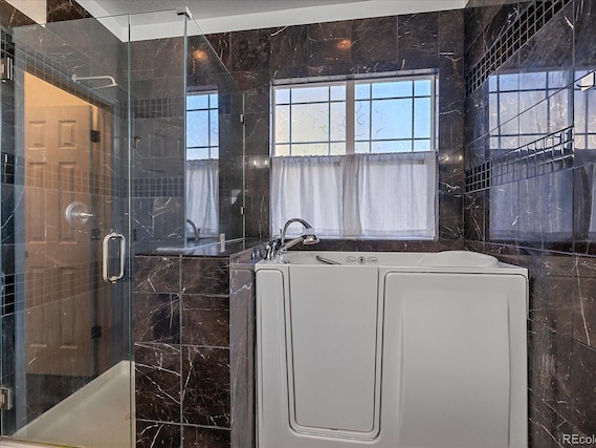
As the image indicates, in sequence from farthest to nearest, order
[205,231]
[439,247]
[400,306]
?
1. [439,247]
2. [205,231]
3. [400,306]

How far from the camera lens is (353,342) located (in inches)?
72.8

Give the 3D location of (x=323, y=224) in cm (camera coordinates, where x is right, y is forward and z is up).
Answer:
(19, 295, 0)

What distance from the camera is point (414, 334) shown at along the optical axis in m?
1.81

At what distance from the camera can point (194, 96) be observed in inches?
80.3

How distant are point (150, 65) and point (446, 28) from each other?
206cm

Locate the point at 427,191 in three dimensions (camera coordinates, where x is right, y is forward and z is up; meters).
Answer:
(0.96, 2.84, 0.24)

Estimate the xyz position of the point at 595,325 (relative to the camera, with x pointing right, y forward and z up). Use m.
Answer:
(1.03, 1.34, -0.35)

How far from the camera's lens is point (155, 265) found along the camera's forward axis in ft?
5.27

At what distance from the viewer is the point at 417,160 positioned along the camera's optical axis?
2.84 m

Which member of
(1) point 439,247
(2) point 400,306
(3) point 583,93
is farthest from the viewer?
(1) point 439,247

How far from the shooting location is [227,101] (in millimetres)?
2633

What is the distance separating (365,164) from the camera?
2.89m

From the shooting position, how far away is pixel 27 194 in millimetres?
1943

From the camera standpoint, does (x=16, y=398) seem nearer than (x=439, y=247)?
Yes

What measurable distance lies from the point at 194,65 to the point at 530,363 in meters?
2.23

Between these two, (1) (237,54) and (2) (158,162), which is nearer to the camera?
(2) (158,162)

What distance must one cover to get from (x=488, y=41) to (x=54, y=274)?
2.78 meters

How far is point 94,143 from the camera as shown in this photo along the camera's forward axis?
6.77ft

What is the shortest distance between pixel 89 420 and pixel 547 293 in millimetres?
2250

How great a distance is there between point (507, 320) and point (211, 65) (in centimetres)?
213

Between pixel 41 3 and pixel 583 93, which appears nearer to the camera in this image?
pixel 583 93

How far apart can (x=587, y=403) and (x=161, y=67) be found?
7.80ft
